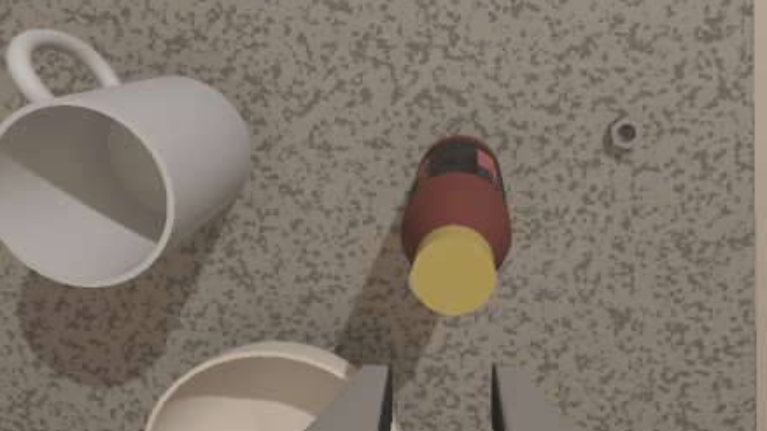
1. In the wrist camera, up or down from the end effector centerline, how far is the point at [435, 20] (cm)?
Offset is 8.9 centimeters up.
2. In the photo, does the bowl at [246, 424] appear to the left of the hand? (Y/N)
Y.
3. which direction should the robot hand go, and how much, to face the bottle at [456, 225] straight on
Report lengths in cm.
0.5 centimeters to the right and 0.8 centimeters up, roughly.
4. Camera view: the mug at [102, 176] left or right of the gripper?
Left, no doubt.
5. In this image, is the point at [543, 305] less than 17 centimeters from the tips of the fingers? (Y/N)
N.
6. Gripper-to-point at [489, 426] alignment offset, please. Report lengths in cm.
Translate 2.9 centimeters to the right and 16.4 centimeters down.
